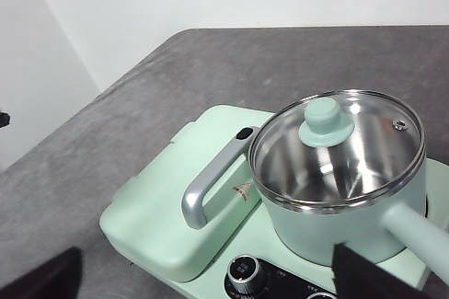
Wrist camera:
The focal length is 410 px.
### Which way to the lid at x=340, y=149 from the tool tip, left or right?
Right

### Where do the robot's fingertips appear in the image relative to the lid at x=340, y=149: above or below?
Below

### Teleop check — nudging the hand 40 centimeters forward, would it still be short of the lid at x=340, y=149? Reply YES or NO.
NO

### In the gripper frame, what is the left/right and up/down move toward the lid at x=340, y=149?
11.7 centimeters to the right, then 5.1 centimeters down

